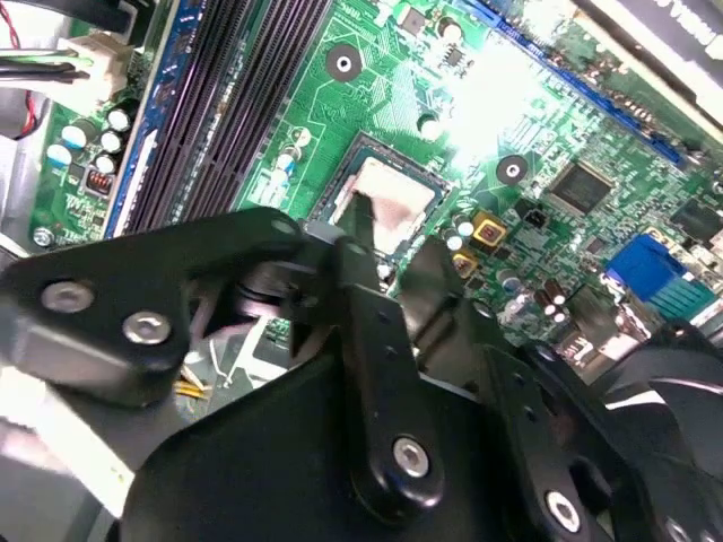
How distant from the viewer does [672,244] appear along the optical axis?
191mm

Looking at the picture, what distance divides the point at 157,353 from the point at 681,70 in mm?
109

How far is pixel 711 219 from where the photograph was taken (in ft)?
0.561

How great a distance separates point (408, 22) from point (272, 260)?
3.65 inches

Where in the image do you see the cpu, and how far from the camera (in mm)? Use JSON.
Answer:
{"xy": [397, 202], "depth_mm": 172}

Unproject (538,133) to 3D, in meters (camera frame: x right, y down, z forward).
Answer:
(0.066, -0.049, 0.165)

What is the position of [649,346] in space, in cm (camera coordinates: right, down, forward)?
(10.0, 2.7, 15.3)

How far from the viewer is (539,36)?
11.9 centimetres

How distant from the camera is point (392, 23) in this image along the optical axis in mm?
143

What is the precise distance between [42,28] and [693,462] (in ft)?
0.801

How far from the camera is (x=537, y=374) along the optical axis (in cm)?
11.5

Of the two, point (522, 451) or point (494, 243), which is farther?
point (494, 243)

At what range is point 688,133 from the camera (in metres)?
0.106

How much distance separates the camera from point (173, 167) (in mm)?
162

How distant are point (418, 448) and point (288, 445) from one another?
0.76 inches

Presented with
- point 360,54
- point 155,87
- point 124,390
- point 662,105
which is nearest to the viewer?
point 124,390

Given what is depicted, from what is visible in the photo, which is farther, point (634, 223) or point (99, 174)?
point (634, 223)

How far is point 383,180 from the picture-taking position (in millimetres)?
168
